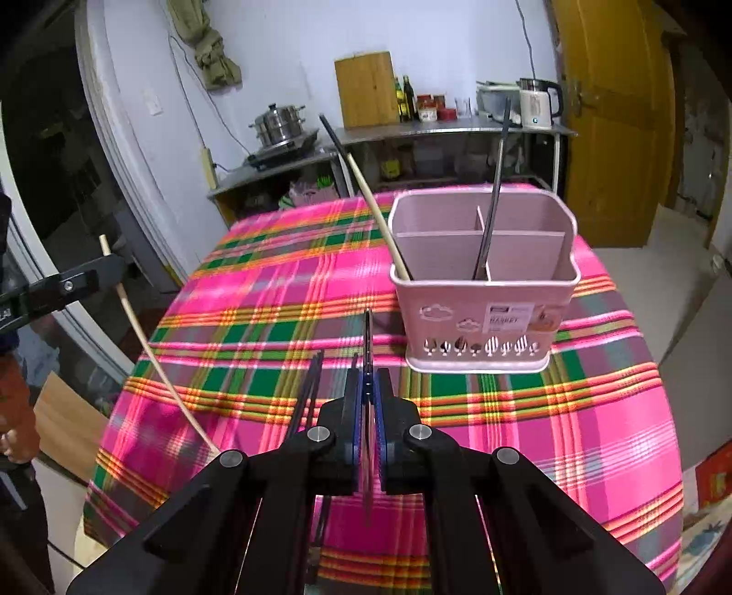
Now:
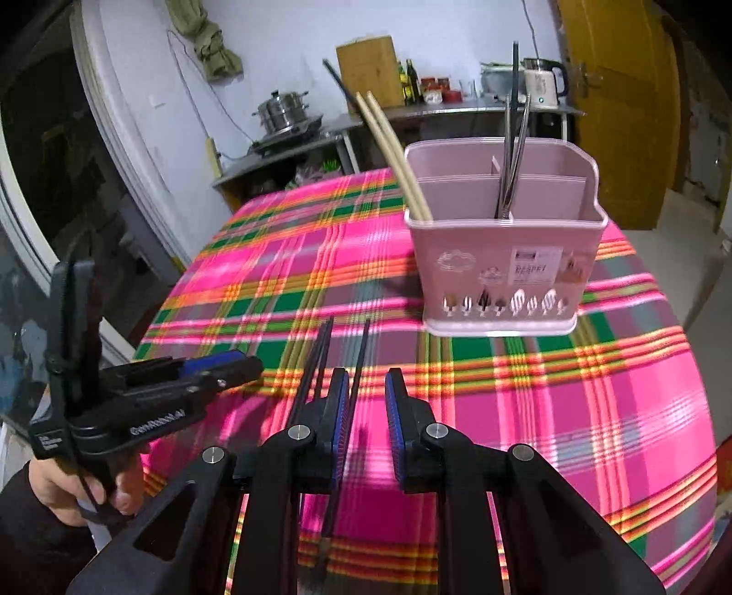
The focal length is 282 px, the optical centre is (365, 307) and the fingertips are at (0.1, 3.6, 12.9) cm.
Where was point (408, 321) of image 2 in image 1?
[392, 357]
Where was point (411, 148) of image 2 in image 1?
[399, 196]
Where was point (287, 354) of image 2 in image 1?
[281, 383]
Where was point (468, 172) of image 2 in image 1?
[452, 227]
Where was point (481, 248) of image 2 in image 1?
[458, 303]
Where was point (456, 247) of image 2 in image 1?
[436, 302]
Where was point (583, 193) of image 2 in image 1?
[561, 248]
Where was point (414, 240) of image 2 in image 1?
[399, 292]
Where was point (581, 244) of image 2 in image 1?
[552, 299]
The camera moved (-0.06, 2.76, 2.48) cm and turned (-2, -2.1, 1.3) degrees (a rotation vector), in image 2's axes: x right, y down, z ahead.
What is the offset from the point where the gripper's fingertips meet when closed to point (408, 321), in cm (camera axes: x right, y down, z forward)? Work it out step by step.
Match in image 1: (392, 357)
Lens distortion: small
Without the rotation = (392, 357) rotated by (2, 2.1, -1.3) degrees = (403, 346)
Shift in y = 346 - 321 = 25 px
Pixels from centre = 346 - 307 = 39 px
Depth = (focal length · move down - pixels from centre · move ahead) / shift = (282 · 2.76 - 39 · 2.48) / 25 = (778.32 - 96.72) / 25 = 681.6 / 25 = 27.3 cm
Right of the camera = (x - centre x) · depth / focal length = (408 - 365) · 27.3 / 282 = 4.2 cm
Down from the camera = (y - centre y) · depth / focal length = (321 - 307) · 27.3 / 282 = 1.4 cm
Offset = (right, down, depth) - fingertips = (4.2, 1.4, 27.3) - (0.1, 3.6, 12.9) = (4.1, -2.2, 14.4) cm
Between the fingers? no
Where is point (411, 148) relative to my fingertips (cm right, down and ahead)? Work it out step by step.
Match in image 1: (399, 196)
Lens distortion: too large to triangulate
Estimated depth ≈ 21.2 cm
Right of the camera ≈ 3.9 cm
Down from the camera ≈ -13.7 cm
Offset = (right, down, depth) - fingertips = (3.9, -13.7, 21.2) - (0.1, 3.6, 12.9) = (3.8, -17.3, 8.3) cm
Between the fingers? no
